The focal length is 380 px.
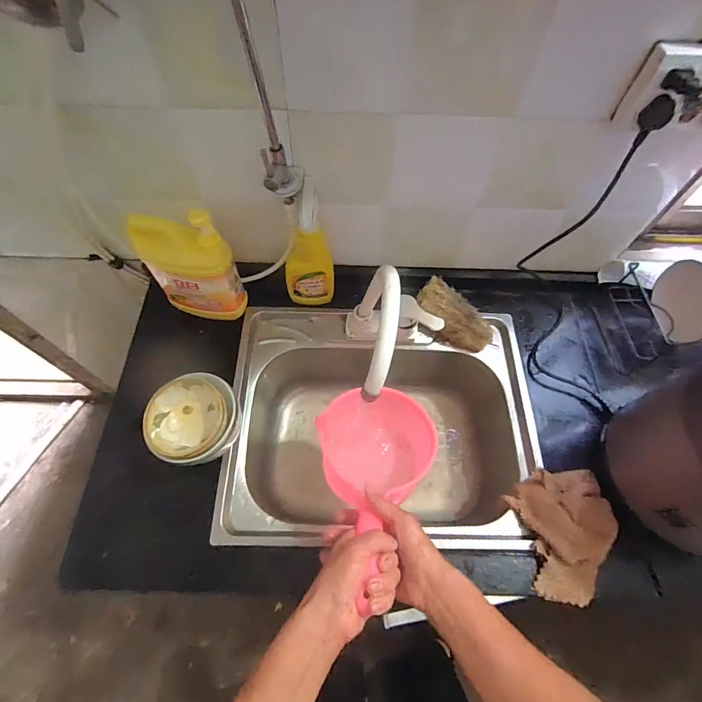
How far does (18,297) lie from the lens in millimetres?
1246

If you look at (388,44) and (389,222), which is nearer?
(388,44)

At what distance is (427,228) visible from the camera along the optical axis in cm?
64.7

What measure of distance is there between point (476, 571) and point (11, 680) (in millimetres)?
1320

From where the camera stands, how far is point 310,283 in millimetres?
693

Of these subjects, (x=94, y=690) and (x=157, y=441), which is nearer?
(x=157, y=441)

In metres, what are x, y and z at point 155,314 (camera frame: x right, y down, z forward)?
(-0.371, -0.070, 0.717)

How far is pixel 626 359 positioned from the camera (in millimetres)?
729

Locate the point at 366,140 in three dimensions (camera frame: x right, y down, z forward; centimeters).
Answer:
(2.1, -29.4, 52.5)

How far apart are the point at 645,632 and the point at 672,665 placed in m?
0.082

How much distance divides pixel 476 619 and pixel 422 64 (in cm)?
59.9

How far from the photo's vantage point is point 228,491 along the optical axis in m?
0.593

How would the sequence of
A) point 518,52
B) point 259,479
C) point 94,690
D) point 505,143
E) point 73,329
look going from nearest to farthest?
point 518,52 < point 505,143 < point 259,479 < point 94,690 < point 73,329

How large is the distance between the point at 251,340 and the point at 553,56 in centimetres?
59.9

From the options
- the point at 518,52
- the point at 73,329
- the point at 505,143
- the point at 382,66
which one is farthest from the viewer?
the point at 73,329

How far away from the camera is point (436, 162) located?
560 mm

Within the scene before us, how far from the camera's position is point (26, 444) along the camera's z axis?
4.167ft

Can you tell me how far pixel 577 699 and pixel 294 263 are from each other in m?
0.622

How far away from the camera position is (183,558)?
799 mm

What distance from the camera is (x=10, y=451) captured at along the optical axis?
4.135 ft

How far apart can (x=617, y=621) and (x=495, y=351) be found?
975 millimetres

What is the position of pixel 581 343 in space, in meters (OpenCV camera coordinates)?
(0.449, -0.015, 0.745)
